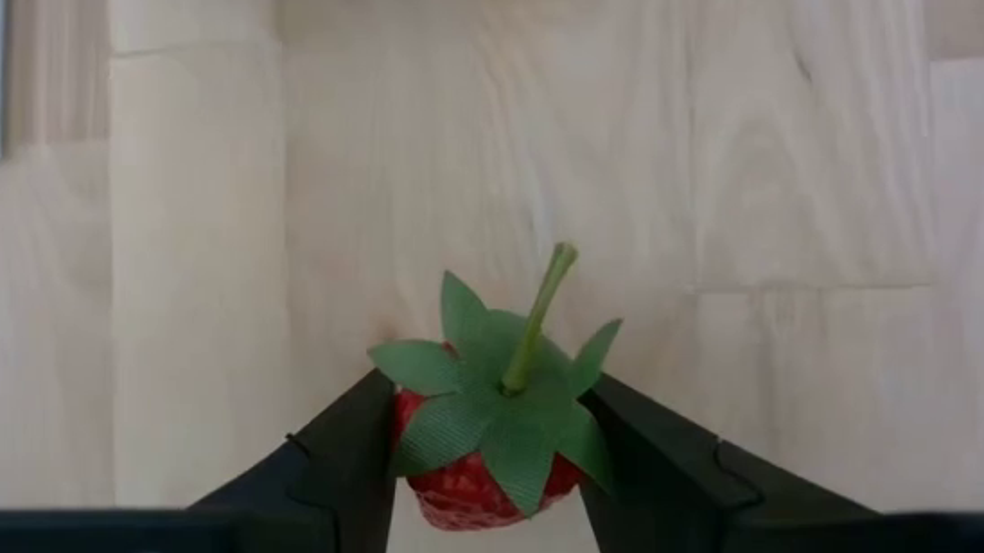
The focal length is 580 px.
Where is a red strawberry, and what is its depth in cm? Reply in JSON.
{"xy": [482, 453], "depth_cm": 8.9}
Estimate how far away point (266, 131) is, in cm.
14.7
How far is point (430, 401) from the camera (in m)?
0.093
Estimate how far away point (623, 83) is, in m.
0.133
